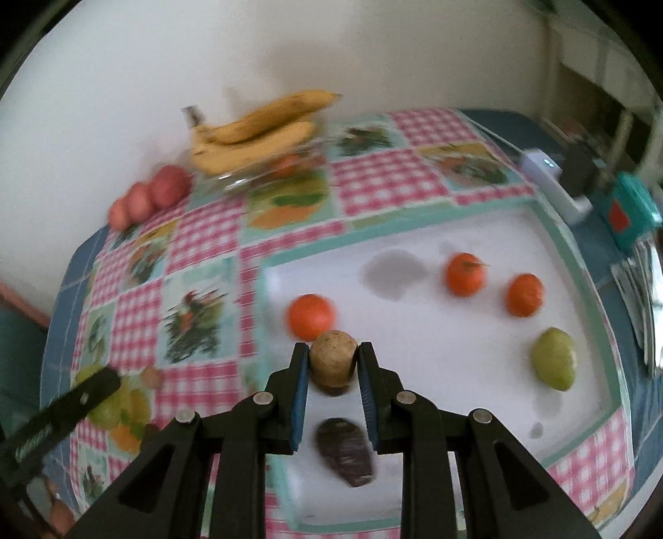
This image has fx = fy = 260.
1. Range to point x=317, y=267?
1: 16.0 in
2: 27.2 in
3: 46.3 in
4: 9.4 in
4
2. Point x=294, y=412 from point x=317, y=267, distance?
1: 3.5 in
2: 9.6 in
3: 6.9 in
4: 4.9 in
3
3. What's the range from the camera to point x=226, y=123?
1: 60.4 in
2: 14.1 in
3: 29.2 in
2
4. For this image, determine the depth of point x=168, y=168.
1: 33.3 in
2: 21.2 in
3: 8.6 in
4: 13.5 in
4
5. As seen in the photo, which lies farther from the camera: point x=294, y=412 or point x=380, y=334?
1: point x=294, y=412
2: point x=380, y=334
2
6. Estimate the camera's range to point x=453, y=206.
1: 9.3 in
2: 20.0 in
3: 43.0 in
1
